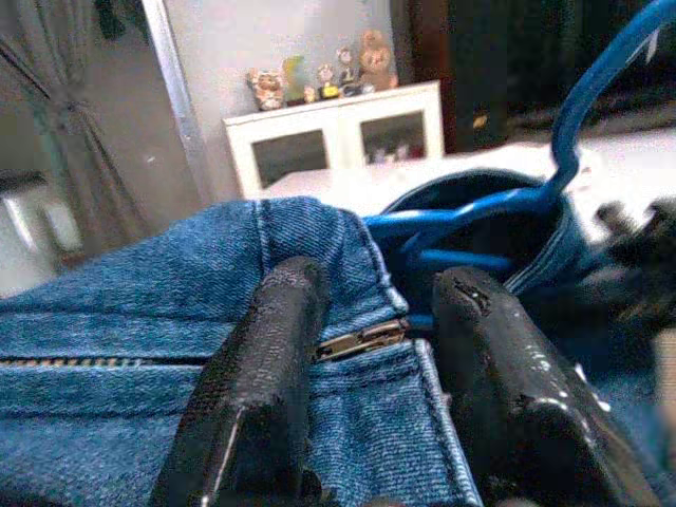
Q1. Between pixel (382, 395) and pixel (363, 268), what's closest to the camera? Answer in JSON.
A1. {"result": "pixel (382, 395)"}

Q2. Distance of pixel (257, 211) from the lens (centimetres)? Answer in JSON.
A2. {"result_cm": 10.7}

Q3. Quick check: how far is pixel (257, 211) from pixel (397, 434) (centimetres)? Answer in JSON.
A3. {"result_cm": 6.1}

